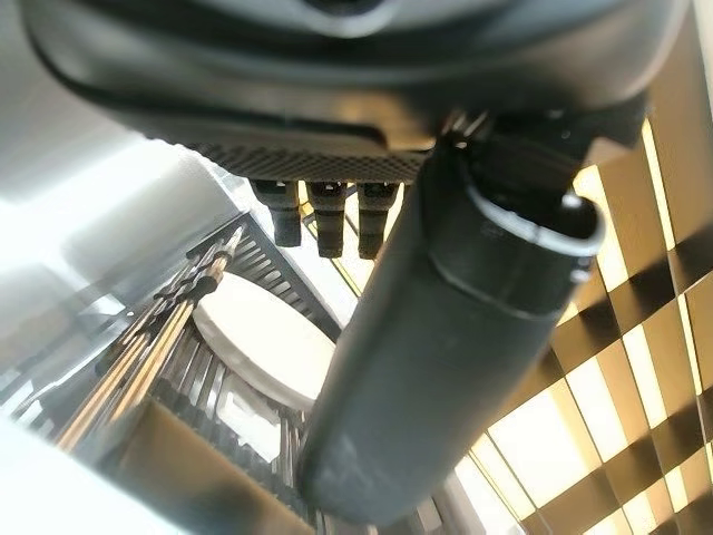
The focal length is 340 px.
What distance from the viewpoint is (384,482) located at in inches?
2.89

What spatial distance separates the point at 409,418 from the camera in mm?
64

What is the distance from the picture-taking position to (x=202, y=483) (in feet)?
0.368

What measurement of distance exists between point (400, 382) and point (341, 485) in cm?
3.4

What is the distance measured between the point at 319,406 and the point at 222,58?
0.231ft

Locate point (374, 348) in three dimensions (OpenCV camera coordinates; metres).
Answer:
(0.000, 0.012, 0.061)

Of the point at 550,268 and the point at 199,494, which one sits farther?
the point at 199,494

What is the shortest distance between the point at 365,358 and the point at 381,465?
26 millimetres

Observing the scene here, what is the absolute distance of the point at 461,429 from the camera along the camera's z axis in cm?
6.4

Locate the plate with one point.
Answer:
(262, 340)

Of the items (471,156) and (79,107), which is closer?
(471,156)

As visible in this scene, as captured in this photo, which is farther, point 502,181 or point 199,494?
point 199,494

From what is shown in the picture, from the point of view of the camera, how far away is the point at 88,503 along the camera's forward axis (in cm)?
6.1

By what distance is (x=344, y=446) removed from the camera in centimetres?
7.2

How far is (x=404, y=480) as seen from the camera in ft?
0.236

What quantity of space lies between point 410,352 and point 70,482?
6.8 centimetres

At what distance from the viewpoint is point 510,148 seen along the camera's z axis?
51mm

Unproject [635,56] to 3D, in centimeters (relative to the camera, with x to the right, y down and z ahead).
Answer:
(3.5, -2.9, 4.4)
